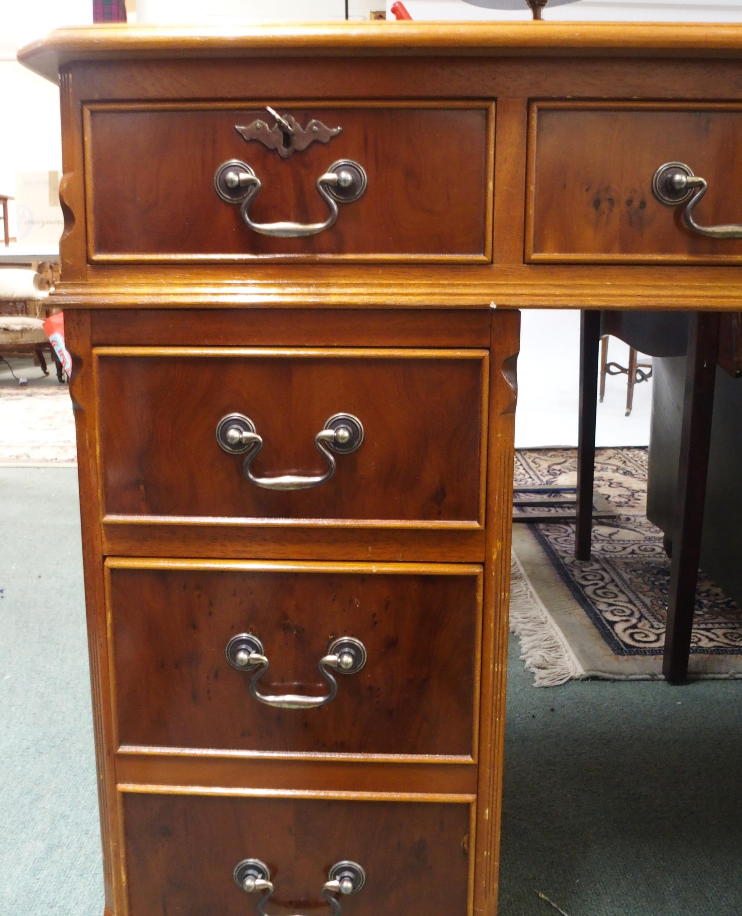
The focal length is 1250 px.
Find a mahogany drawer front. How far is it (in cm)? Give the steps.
Location: (211, 228)
Endpoints: (88, 184), (492, 181)
Span in the image = sqrt((492 - 88)**2 + (184 - 181)**2) = 404 px
True span ~ 33.1 cm
Depth = focal length * true span / span in the image = 1250 * 33.1 / 404 = 102.4 cm
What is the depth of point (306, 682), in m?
1.083
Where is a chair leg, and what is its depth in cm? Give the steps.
Location: (690, 491)
Endpoints: (673, 683), (706, 312)
Span in the image = sqrt((706 - 673)**2 + (683 - 312)**2) = 372 px
True span ~ 46.7 cm
Depth = focal length * true span / span in the image = 1250 * 46.7 / 372 = 156.9 cm
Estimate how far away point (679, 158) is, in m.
1.017
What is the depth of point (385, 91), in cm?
100.6
